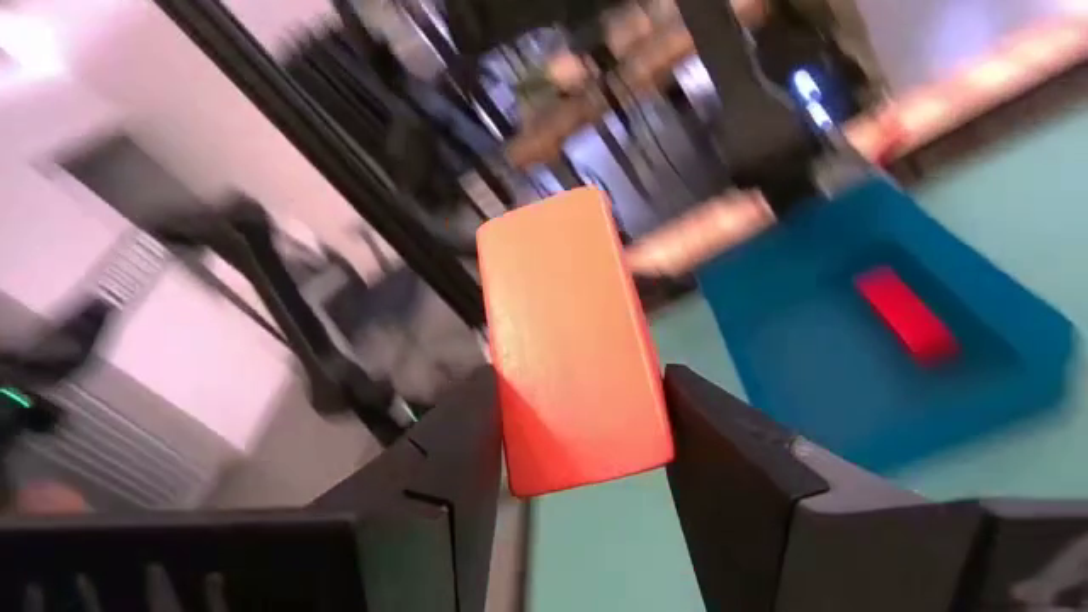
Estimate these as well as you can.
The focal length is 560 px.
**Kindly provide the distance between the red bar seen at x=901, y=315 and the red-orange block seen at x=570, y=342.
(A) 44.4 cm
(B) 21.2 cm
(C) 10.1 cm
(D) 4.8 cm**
A

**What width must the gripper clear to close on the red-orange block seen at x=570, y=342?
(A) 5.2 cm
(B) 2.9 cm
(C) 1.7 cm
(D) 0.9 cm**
B

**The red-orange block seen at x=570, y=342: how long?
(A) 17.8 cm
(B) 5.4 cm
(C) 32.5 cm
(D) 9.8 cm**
B

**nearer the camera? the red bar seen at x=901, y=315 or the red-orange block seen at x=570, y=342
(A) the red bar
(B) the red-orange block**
B

